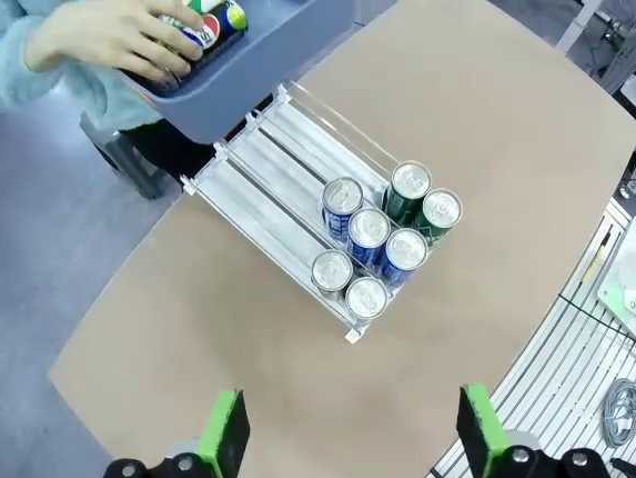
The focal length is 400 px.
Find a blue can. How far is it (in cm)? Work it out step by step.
Position in the image: (404, 255)
Edges: (386, 242), (415, 269)
Size in pixels = sqrt((415 - 386)**2 + (269 - 242)**2) = 40 px
True size ~ 4.7 cm
Depth = focal length * true size / size in pixels = 400 * 4.7 / 40 = 47.0 cm
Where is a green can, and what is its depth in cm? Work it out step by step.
Position in the image: (442, 210)
Edges: (424, 200), (451, 227)
Size in pixels = sqrt((451 - 424)**2 + (227 - 200)**2) = 38 px
True size ~ 4.7 cm
Depth = focal length * true size / size in pixels = 400 * 4.7 / 38 = 49.5 cm
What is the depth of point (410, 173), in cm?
49.9
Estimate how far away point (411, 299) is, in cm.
61.5
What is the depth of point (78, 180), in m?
1.540
